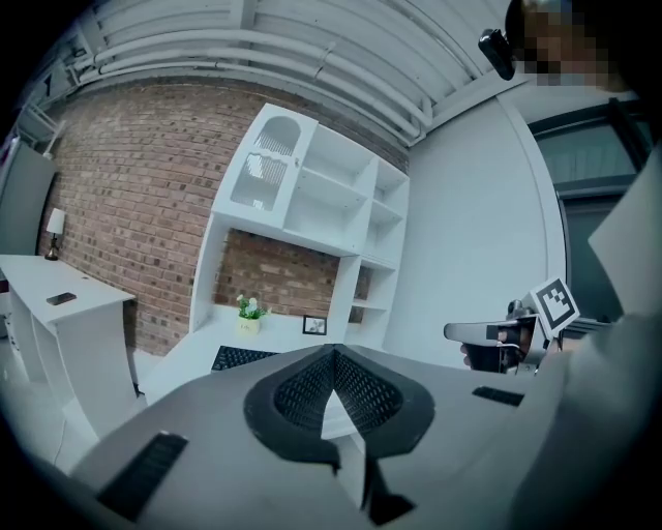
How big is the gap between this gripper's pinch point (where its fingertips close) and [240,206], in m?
0.651

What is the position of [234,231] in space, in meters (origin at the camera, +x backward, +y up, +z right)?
(-0.823, 0.204, -0.572)

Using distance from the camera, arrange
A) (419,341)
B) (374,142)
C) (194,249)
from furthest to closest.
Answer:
(374,142)
(419,341)
(194,249)

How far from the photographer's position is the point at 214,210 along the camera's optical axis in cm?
51.6

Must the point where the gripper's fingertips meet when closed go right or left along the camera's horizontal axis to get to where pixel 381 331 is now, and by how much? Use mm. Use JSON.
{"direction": "right", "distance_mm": 293}

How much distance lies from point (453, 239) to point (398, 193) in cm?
52.2

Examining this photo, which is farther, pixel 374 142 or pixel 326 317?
pixel 374 142

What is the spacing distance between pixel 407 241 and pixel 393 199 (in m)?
0.448

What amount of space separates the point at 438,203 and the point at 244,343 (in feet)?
5.272

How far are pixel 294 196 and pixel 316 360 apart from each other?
96.2 cm

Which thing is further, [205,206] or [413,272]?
[413,272]

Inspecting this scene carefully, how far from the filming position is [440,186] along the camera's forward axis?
3.599 feet

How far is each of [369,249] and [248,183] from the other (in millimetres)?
853

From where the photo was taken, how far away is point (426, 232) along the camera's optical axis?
1.165 meters

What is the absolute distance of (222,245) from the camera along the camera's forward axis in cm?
80.0

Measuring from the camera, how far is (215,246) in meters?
0.641

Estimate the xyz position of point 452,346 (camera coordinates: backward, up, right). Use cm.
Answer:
(-78.4, -51.2, 76.9)

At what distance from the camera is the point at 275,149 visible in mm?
607

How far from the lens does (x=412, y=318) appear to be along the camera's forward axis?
1.106 metres

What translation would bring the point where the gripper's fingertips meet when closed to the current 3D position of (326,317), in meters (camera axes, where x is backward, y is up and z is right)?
(-0.865, -0.277, -0.042)

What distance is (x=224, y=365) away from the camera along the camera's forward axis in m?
0.361

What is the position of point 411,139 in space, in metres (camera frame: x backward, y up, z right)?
(-1.202, 1.262, 0.790)

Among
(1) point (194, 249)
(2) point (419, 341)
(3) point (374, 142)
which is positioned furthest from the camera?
(3) point (374, 142)

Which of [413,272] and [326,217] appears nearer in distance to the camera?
[326,217]

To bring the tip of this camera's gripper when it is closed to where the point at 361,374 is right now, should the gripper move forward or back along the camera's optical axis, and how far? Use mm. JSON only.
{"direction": "back", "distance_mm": 34}

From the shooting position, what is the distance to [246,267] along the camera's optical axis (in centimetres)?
85.7

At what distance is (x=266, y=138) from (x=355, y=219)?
64.1cm
